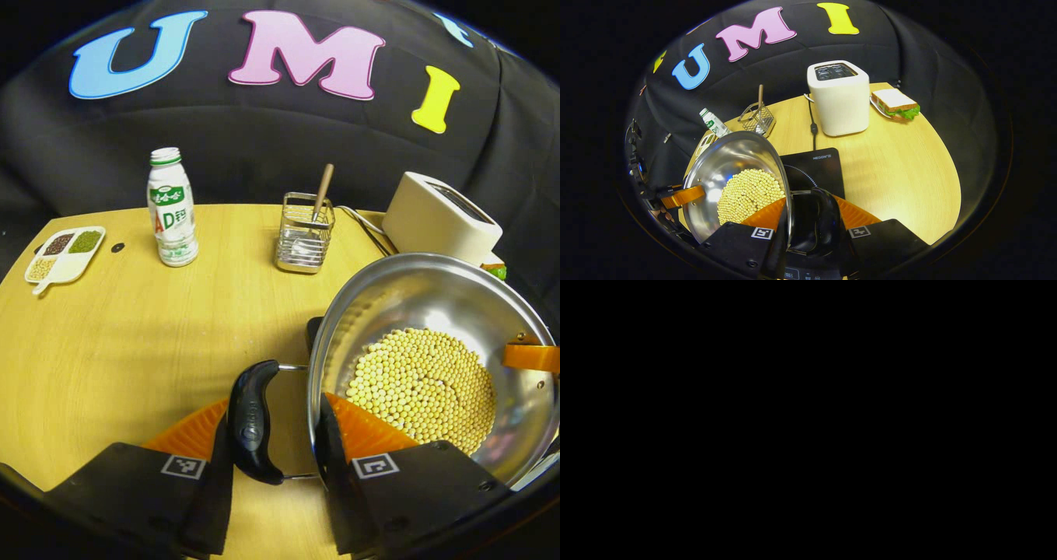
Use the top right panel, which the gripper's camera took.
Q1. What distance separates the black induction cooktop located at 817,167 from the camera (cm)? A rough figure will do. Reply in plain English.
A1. The z-distance from the camera to the black induction cooktop located at 817,167 is 23 cm.

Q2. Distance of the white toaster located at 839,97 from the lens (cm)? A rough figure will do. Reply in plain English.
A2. From the viewpoint of this photo, the white toaster located at 839,97 is 22 cm away.

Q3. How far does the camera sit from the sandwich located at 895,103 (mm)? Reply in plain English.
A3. The depth of the sandwich located at 895,103 is 271 mm.

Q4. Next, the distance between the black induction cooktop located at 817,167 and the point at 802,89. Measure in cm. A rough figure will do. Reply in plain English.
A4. Between the black induction cooktop located at 817,167 and the point at 802,89, the distance is 59 cm.

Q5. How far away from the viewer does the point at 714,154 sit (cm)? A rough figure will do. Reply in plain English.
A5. The camera is separated from the point at 714,154 by 21 cm.

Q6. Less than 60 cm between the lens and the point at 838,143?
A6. yes

